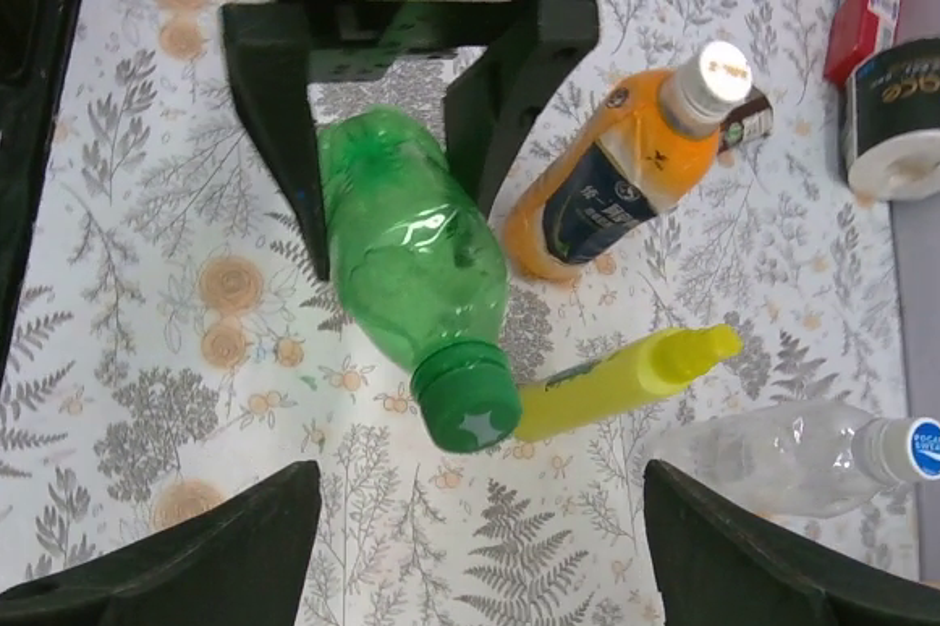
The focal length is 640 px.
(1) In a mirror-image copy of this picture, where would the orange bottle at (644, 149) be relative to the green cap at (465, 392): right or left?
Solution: left
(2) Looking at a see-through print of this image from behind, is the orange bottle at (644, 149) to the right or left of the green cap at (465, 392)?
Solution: left
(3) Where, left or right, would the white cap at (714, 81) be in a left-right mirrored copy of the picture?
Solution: left
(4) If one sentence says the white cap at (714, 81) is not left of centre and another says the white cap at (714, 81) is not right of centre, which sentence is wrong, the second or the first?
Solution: the second
